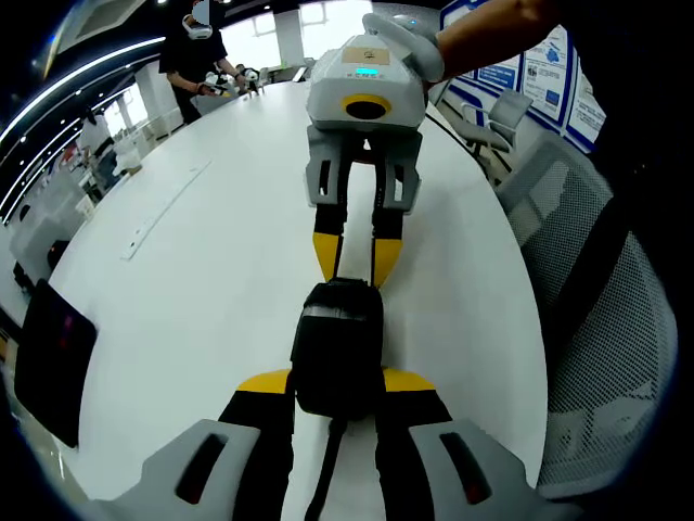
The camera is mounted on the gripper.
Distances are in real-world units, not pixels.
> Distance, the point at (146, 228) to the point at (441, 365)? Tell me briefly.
approx 49.9 cm
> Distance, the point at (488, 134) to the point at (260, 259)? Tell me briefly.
approx 211.7 cm
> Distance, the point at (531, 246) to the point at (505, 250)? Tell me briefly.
approx 7.0 cm
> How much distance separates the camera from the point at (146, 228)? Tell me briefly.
Estimated at 31.4 cm.
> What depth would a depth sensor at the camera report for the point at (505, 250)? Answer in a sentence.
It's 23.5 cm away.
